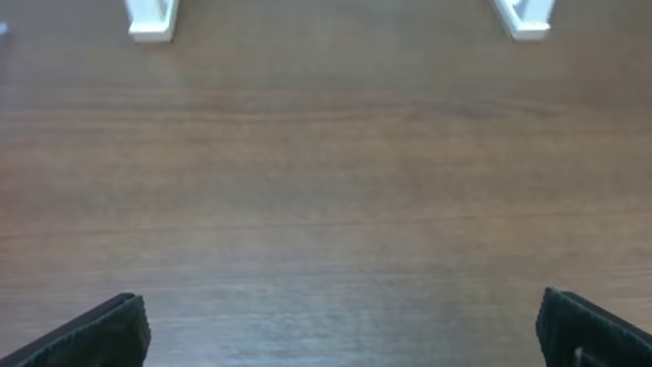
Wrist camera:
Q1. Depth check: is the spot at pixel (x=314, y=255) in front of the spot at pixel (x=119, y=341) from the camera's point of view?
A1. no

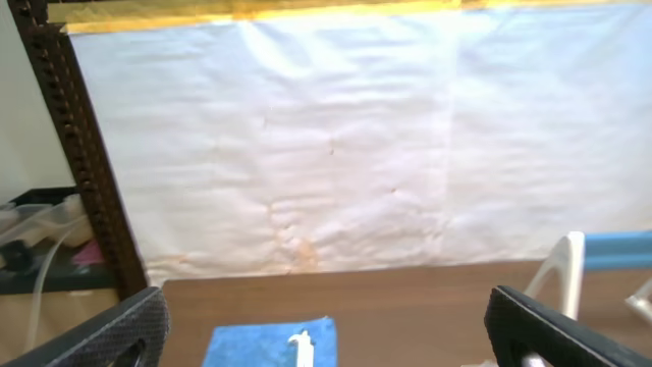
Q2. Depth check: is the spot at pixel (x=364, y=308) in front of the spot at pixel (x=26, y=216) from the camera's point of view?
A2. yes

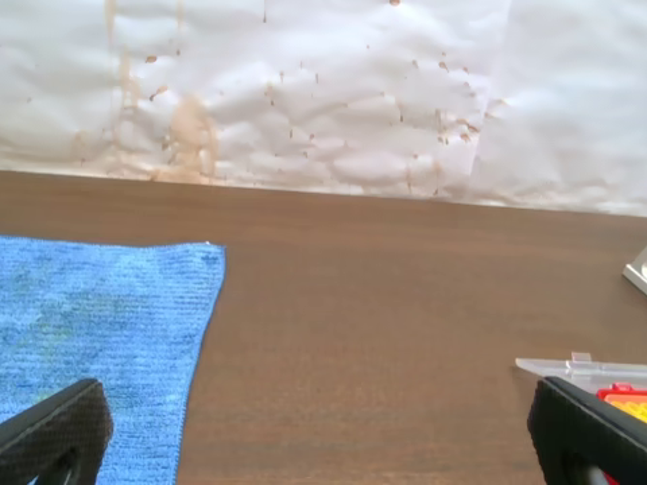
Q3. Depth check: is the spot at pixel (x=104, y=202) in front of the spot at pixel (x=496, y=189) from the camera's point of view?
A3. yes

